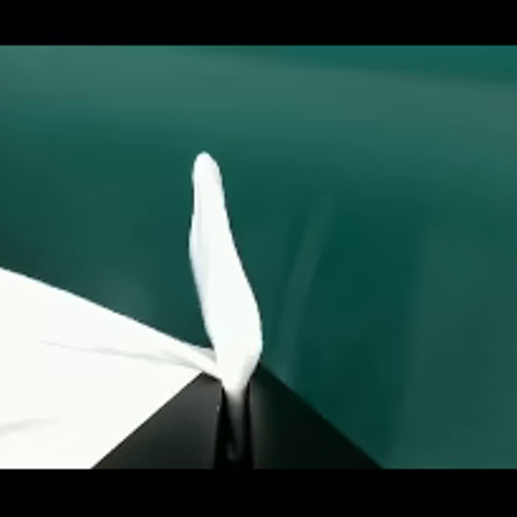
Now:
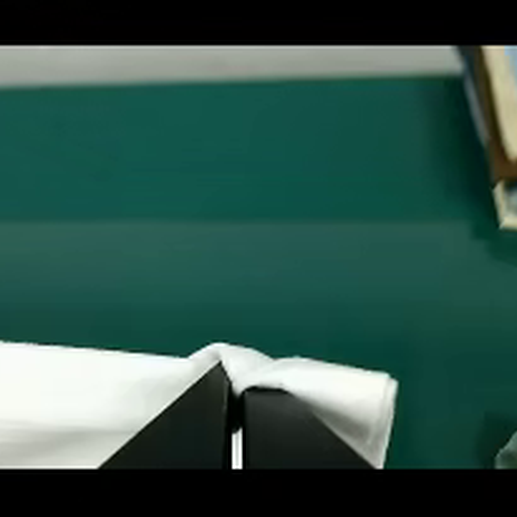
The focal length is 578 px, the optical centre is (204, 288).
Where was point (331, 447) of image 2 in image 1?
on the gripper
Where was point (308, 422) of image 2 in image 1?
on the gripper
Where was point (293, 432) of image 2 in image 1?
on the gripper
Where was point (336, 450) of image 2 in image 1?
on the gripper
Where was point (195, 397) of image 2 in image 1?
on the gripper
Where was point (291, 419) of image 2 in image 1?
on the gripper
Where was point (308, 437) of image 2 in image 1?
on the gripper
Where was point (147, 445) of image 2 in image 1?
on the gripper
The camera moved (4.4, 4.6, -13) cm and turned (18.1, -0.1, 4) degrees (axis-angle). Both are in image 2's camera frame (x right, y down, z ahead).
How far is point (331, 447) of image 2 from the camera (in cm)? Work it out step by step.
In image 1: it moves with the camera, so can't triangulate
Depth by eye ≈ 10.9 cm
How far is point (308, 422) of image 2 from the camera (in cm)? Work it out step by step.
In image 1: it moves with the camera, so can't triangulate
Depth by eye ≈ 12.0 cm
